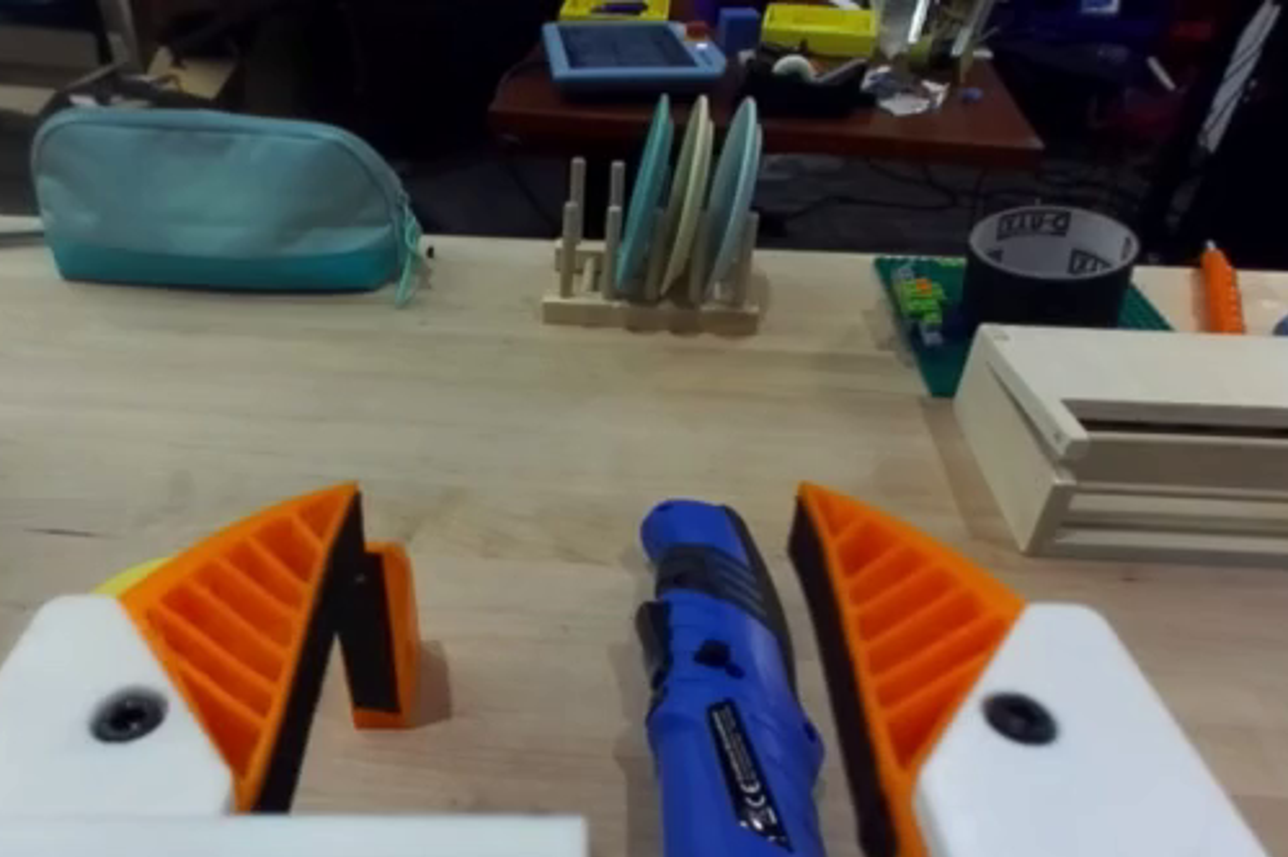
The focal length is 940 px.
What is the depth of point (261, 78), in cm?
316.1
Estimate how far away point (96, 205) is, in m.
0.578
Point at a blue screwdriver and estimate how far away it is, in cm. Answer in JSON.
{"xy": [731, 698], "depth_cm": 30.0}
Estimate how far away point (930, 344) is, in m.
0.531
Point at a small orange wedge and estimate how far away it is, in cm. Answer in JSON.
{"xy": [380, 633], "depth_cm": 30.7}
